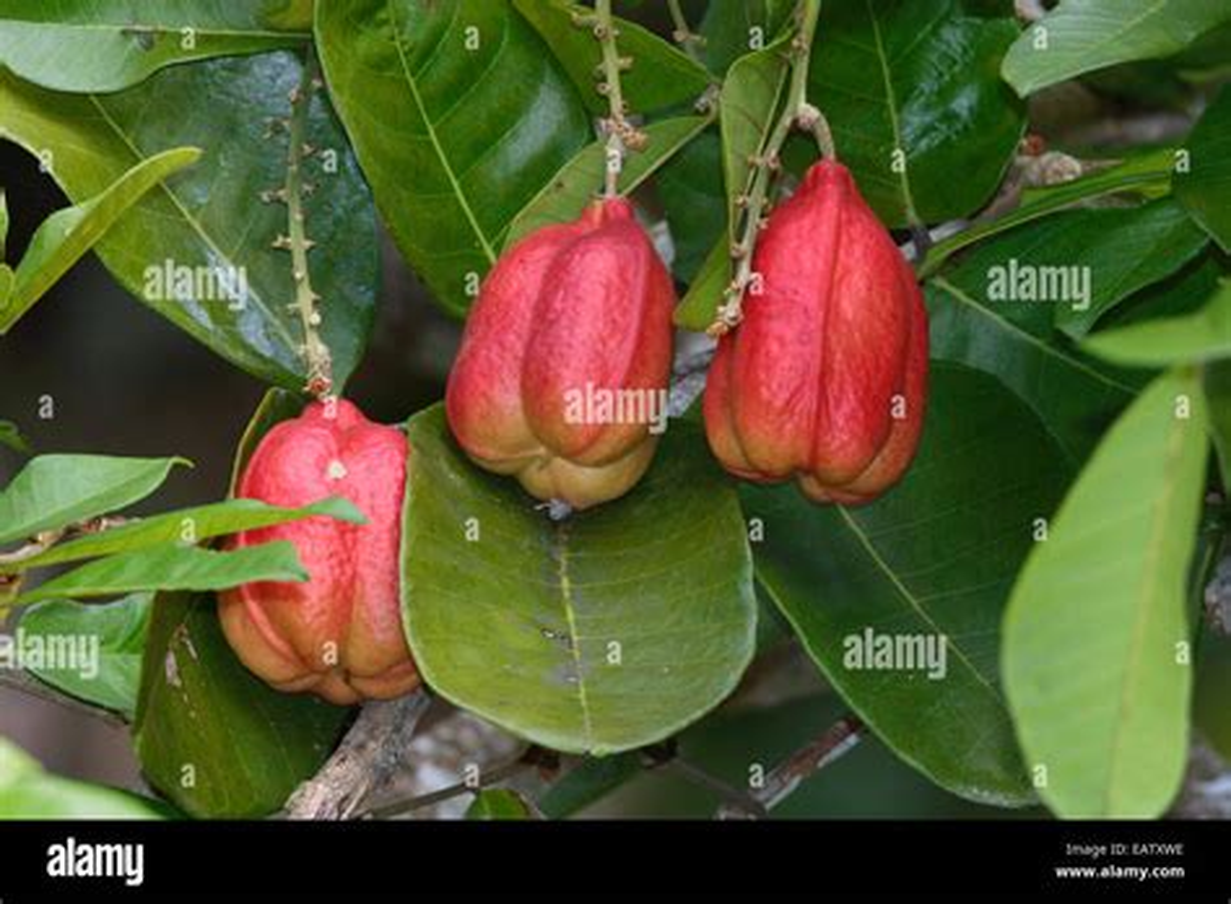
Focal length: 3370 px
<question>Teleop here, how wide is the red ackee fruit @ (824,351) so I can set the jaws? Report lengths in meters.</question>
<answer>approximately 0.053 metres</answer>
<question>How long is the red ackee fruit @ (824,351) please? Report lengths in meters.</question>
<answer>approximately 0.086 metres</answer>
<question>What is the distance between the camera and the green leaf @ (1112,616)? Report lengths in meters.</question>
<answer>approximately 0.676 metres</answer>
